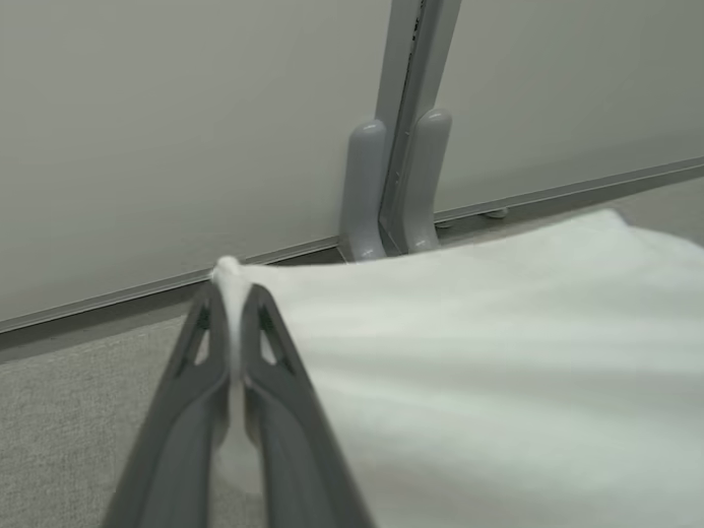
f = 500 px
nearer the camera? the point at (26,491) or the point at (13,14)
The point at (26,491)

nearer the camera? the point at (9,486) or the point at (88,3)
The point at (9,486)

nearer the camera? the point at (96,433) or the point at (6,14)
The point at (96,433)

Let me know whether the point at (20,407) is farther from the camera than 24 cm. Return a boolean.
False

